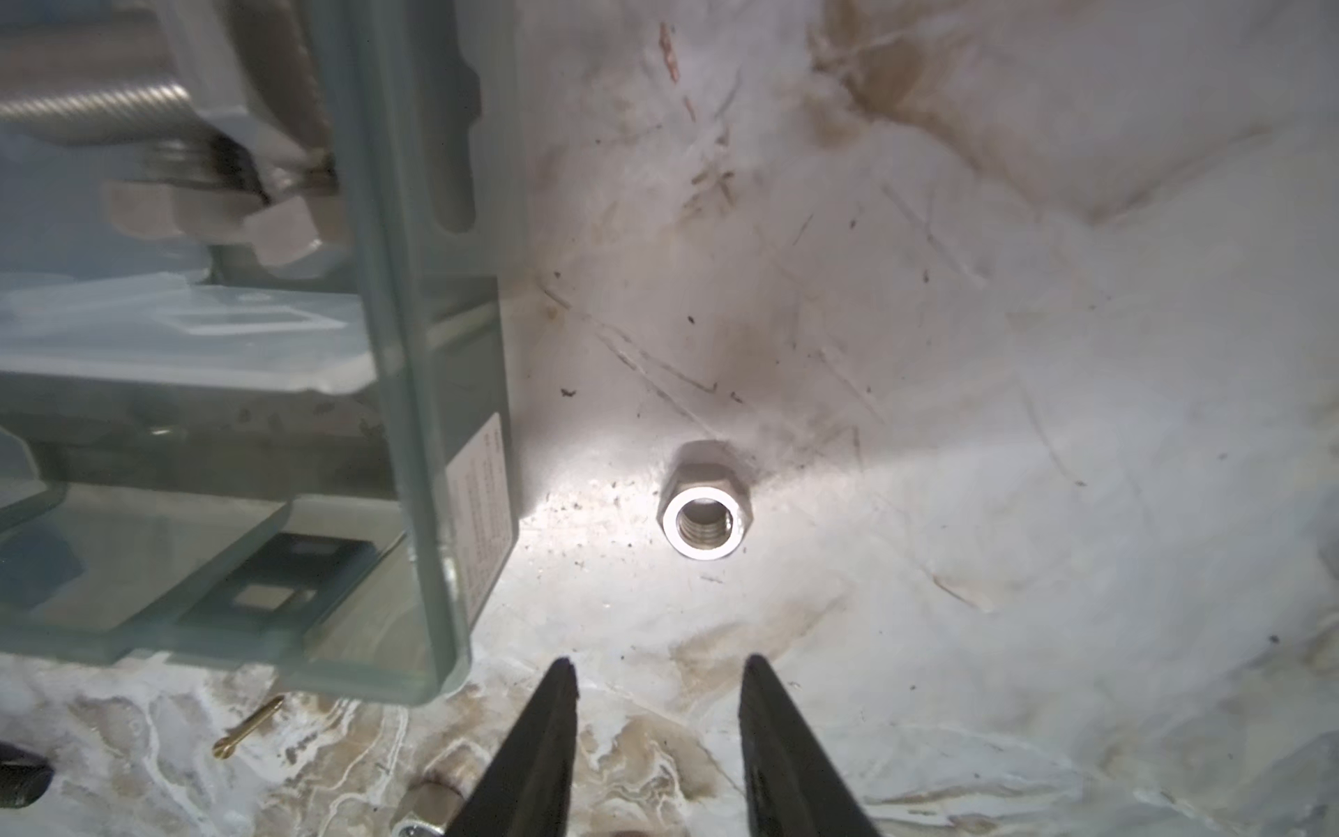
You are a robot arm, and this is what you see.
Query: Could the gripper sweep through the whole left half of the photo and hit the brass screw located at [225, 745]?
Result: yes
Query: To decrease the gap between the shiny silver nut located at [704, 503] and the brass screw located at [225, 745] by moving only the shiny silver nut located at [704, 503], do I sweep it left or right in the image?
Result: left
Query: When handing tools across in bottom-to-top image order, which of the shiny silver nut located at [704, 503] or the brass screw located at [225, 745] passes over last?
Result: the shiny silver nut
